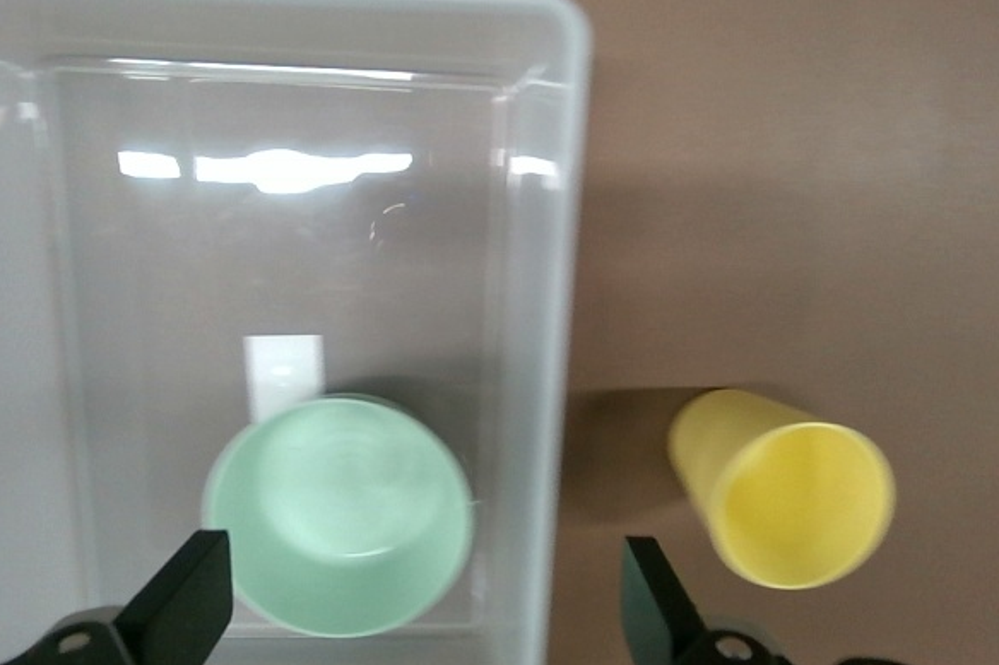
1. Along the direction of approach, how far does the yellow cup lie ahead of the tips, in centimetres?
16.7
2. Which way is the yellow cup from the fingertips, left or right, and how far, in centimetres?
right 17.2
